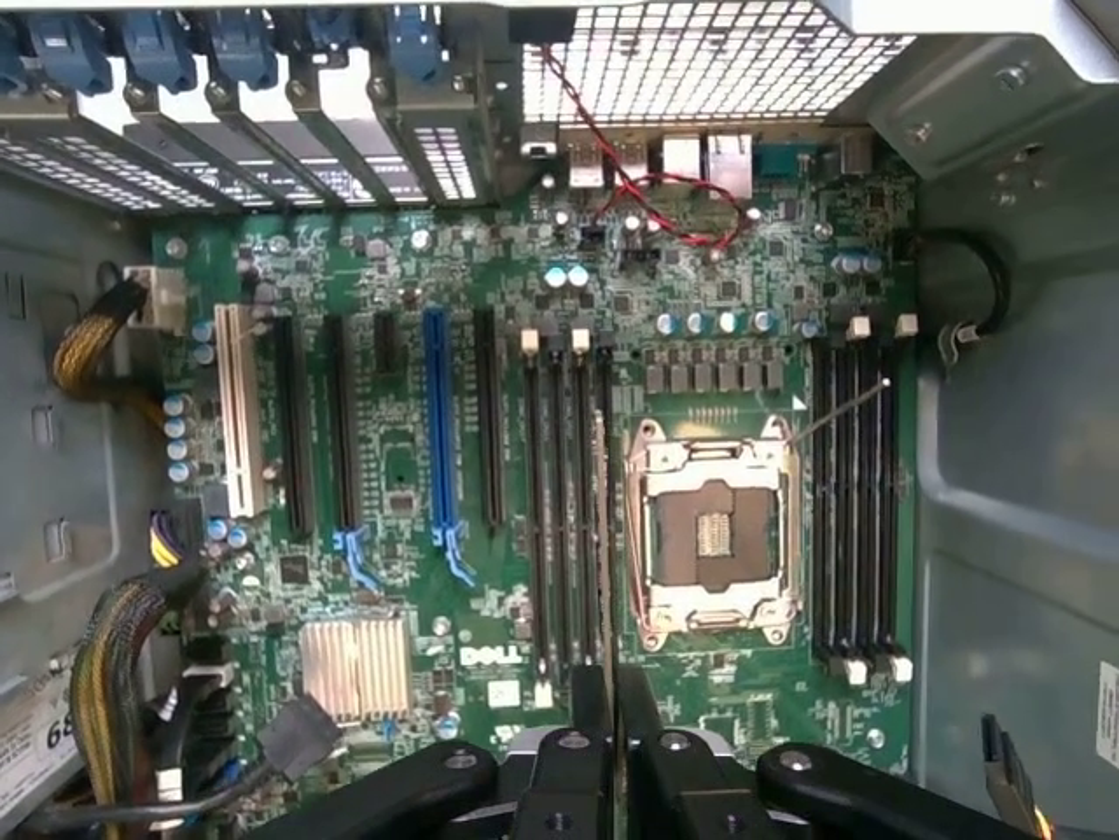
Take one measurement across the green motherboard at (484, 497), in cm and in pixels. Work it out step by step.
Real size: about 30.9 cm
Edges: (207, 518), (913, 465)
Size in pixels = sqrt((913 - 207)^2 + (518 - 465)^2) = 708 px
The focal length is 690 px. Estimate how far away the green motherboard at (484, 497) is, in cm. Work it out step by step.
Distance from the camera = focal length * real size / size in pixels = 690 * 30.9 / 708 = 30.1 cm
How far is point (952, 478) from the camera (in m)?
0.286
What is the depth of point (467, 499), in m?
0.297
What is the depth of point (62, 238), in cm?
23.9
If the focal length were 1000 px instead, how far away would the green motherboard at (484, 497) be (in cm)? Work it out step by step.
Distance from the camera = focal length * real size / size in pixels = 1000 * 30.9 / 708 = 43.6 cm
